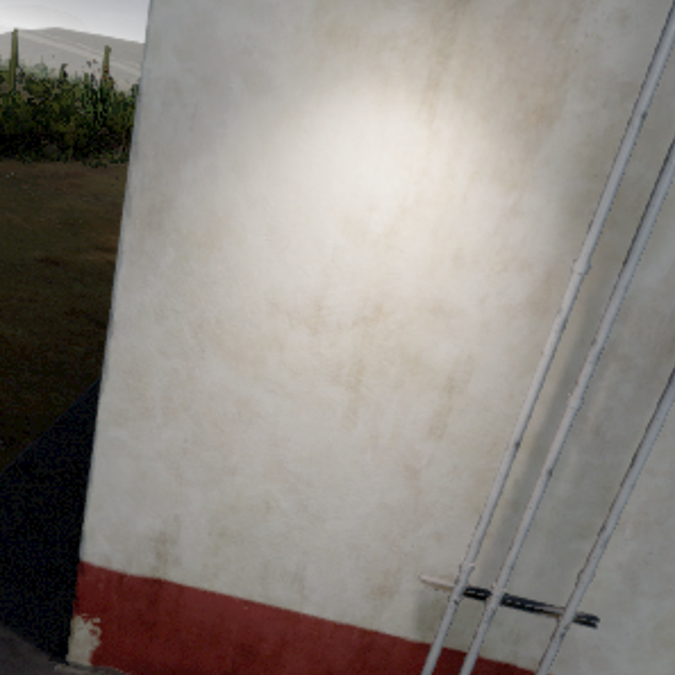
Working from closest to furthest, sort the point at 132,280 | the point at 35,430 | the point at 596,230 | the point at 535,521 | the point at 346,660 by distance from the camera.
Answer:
the point at 596,230 < the point at 132,280 < the point at 535,521 < the point at 346,660 < the point at 35,430

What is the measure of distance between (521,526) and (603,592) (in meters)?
0.69

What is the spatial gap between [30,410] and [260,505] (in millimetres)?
4404

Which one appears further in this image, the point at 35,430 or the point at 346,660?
the point at 35,430

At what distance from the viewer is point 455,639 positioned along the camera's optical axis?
13.1 ft

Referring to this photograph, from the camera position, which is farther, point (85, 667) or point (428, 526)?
point (85, 667)

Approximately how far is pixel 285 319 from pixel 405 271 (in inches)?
24.1

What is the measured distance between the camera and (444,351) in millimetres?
3551

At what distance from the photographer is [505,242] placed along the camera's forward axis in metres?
3.40

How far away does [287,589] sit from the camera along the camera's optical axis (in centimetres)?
395

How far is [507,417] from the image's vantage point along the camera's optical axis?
363 cm

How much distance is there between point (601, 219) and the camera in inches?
128

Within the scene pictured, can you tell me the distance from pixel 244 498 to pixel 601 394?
6.15 ft

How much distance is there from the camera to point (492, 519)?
149 inches

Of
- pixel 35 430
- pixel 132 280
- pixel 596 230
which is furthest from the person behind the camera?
pixel 35 430

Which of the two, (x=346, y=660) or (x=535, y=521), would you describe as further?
(x=346, y=660)

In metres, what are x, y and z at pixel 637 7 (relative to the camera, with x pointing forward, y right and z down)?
(3.15, 1.18, -1.29)

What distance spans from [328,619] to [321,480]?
2.90ft

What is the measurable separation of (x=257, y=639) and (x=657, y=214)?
3.01 meters

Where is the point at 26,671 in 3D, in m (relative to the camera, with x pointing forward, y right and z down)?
(4.02, -1.85, 1.99)

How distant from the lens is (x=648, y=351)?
139 inches

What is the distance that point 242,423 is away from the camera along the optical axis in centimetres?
368

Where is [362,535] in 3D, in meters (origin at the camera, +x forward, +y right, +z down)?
(3.84, 0.13, 1.08)
